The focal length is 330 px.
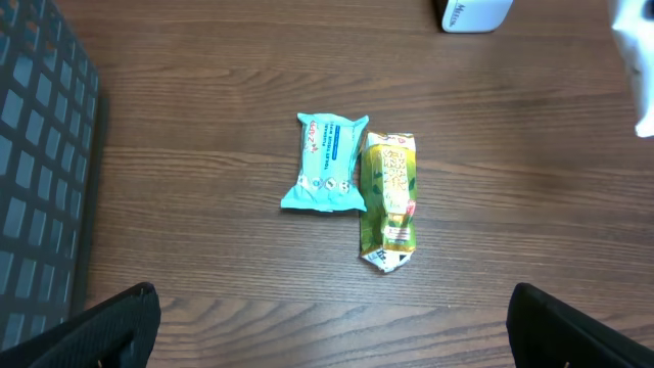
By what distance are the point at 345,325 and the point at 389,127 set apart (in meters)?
0.232

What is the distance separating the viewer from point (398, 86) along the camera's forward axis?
1.423 ft

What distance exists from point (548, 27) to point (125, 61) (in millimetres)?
603

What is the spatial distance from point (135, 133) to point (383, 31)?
356 millimetres

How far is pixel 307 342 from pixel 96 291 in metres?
0.210

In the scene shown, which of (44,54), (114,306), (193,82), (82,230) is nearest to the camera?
(114,306)

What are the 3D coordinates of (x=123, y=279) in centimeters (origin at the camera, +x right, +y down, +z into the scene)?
(-20.3, 9.4, 32.5)

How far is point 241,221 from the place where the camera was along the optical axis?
0.353 meters

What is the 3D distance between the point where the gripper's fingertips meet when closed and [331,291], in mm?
243

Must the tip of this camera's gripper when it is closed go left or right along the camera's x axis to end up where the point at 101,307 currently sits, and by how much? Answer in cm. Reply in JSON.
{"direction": "left", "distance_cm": 5.1}

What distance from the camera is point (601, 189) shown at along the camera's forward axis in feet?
1.258

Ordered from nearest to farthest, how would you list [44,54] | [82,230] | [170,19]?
[44,54] → [82,230] → [170,19]

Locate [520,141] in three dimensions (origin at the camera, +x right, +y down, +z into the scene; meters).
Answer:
(0.237, -0.053, 0.406)

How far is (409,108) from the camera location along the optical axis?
0.420 m

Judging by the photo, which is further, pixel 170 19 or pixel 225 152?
pixel 170 19

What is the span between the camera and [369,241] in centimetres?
33.3

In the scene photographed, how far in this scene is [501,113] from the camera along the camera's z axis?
42.2 cm

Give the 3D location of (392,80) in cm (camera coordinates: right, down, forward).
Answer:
(8.5, -13.8, 43.7)

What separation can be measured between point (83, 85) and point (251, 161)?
18.1cm

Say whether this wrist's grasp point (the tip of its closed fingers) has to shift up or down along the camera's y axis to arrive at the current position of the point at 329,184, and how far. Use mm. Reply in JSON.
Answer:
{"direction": "up", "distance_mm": 34}

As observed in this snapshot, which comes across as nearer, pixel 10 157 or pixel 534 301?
pixel 534 301

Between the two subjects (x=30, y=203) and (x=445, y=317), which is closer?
(x=30, y=203)

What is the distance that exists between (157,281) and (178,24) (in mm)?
354

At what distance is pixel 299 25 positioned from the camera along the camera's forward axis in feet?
1.549

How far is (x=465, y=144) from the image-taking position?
15.81 inches

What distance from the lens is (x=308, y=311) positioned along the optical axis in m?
0.320

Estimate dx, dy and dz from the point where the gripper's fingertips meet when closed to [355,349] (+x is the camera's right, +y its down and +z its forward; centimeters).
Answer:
(2.6, 11.9, 21.3)
